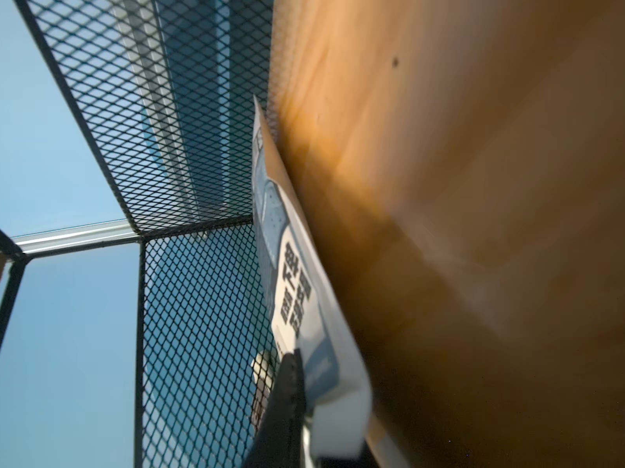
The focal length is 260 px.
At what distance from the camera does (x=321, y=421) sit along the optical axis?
66 millimetres

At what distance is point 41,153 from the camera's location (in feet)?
1.212

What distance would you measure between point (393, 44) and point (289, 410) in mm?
80

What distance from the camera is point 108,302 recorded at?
1.636ft

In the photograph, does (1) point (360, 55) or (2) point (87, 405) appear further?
(2) point (87, 405)

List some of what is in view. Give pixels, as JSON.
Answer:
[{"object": "grey-blue bag", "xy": [290, 284]}]

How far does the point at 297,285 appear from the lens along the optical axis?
90 mm

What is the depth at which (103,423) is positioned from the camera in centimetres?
43.7

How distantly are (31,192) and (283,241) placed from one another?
0.571 m

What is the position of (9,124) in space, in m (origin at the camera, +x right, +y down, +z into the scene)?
(-0.412, -0.138, 0.326)

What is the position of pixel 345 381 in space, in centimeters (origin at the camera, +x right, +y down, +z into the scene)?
(0.8, 3.3, 6.6)

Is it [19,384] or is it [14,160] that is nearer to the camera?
[14,160]

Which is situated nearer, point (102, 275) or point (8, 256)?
point (8, 256)

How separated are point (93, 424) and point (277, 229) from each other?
574 mm

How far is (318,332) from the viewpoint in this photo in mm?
78

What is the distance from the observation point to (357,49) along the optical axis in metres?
0.055

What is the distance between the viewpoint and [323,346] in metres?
0.075
